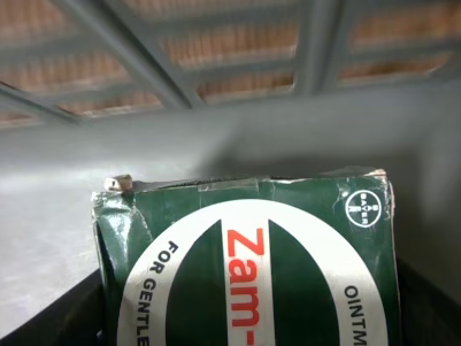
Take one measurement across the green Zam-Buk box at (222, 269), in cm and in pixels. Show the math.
Actual size ~ 5.5 cm
Edge pixels: (103, 276), (395, 261)
Apparent size = sqrt((395 - 103)**2 + (276 - 261)**2) = 292 px
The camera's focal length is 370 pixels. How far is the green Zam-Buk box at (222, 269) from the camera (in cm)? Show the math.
Depth = focal length * actual size / apparent size = 370 * 5.5 / 292 = 7.0 cm
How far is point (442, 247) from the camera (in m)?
0.108
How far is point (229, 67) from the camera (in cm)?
8.1
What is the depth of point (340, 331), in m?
0.068
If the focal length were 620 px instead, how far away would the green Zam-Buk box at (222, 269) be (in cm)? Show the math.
Depth = focal length * actual size / apparent size = 620 * 5.5 / 292 = 11.7 cm
